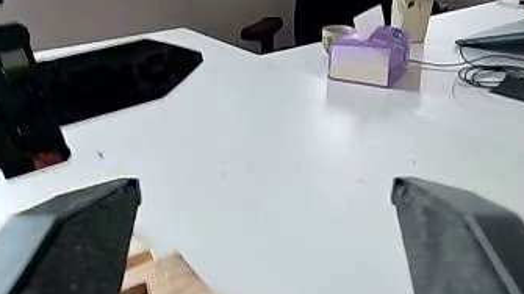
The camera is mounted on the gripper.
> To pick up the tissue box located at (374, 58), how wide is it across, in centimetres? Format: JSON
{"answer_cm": 7.5}
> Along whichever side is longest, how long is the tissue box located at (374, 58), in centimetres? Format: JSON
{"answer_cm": 11.8}
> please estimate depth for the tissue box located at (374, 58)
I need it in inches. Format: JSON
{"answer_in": 27.2}
